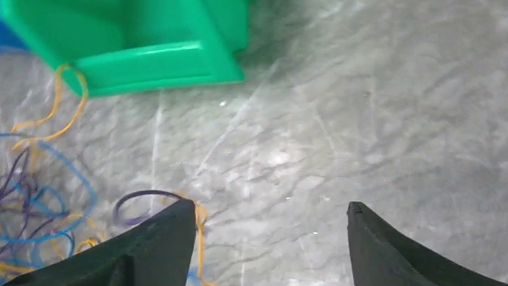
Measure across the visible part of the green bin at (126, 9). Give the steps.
Actual size ≈ 13.1 cm
Opposite edges: (3, 18), (247, 18)
Size in the image = 247 - 3 = 244 px
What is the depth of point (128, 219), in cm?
28.5
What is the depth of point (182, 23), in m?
0.26
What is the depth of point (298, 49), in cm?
23.3
